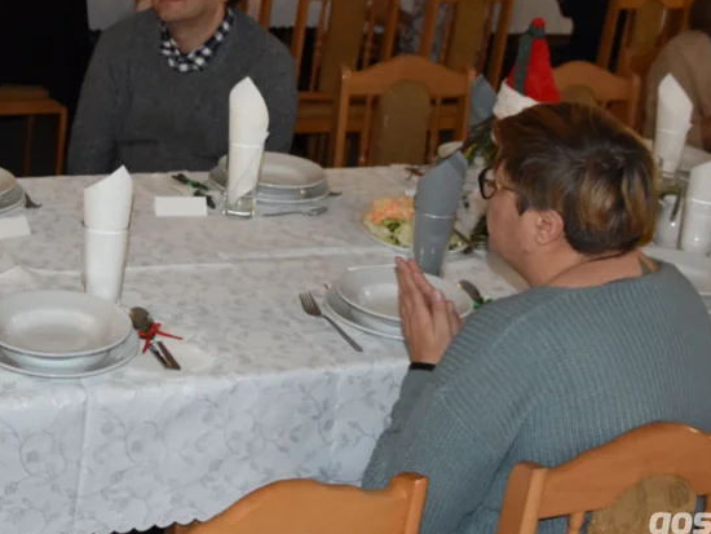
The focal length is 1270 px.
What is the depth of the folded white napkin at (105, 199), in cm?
211.7
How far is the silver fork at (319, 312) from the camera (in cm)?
224.4
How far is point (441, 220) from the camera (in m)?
2.404
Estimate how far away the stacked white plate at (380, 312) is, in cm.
226.0
